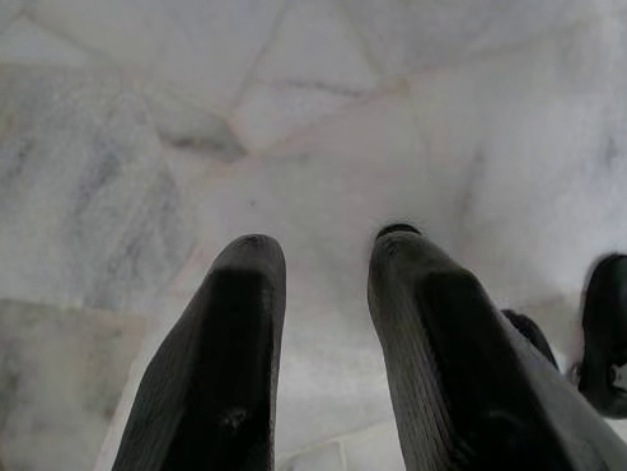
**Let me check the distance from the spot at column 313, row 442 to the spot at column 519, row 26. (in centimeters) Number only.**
60.7

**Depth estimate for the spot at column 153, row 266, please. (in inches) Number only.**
27.4

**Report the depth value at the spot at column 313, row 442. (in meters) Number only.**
0.698

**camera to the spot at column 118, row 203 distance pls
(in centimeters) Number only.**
69.4

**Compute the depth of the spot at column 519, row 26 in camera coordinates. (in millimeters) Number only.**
662

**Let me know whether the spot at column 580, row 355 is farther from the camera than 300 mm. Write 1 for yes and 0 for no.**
1

